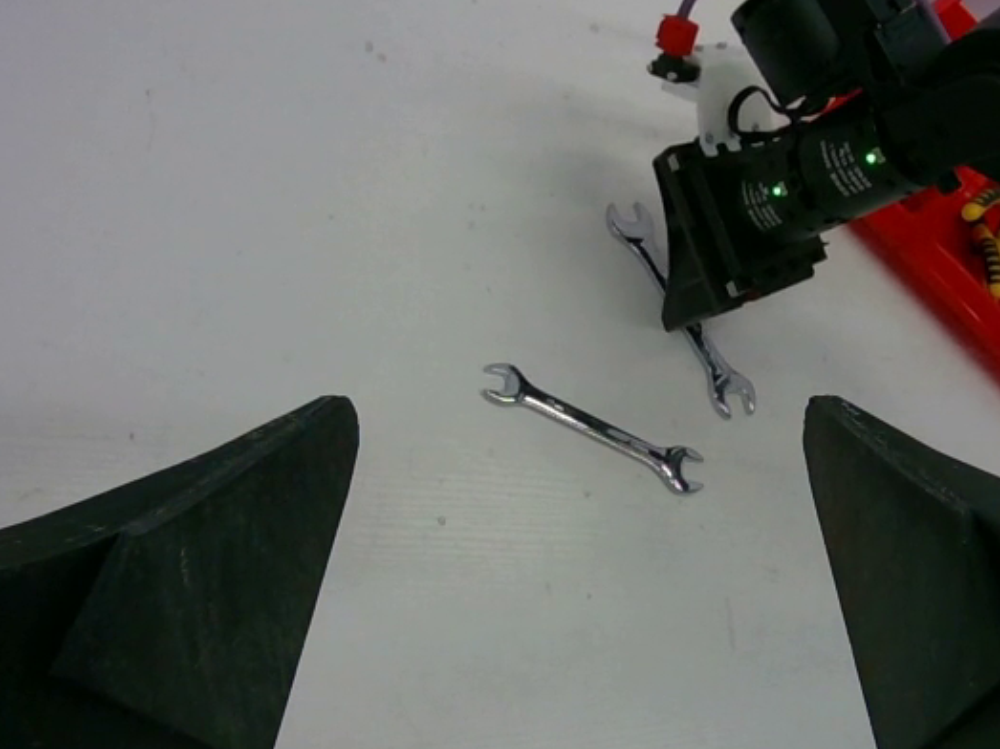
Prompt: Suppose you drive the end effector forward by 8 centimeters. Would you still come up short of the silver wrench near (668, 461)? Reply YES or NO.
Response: YES

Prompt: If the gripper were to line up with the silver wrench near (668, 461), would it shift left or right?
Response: right

